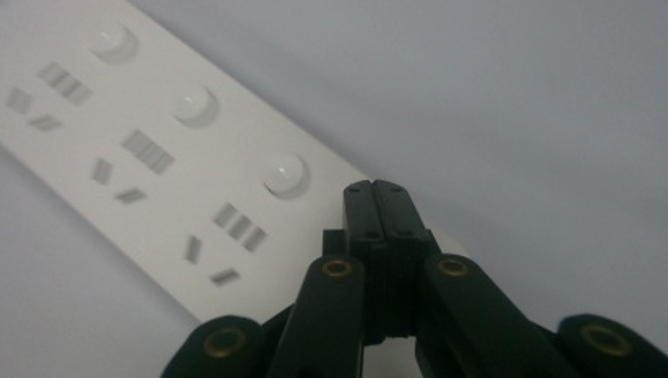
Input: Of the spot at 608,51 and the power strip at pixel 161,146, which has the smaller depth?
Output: It's the power strip at pixel 161,146.
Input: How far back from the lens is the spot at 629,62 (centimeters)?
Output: Looks like 16.8 cm.
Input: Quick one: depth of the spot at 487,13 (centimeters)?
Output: It's 17.3 cm away.
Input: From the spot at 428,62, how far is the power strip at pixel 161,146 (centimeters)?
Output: roughly 12.1 cm
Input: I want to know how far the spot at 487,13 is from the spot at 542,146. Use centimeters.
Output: My estimate is 7.3 cm.
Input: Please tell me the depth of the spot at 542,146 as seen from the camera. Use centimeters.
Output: The depth is 15.3 cm.
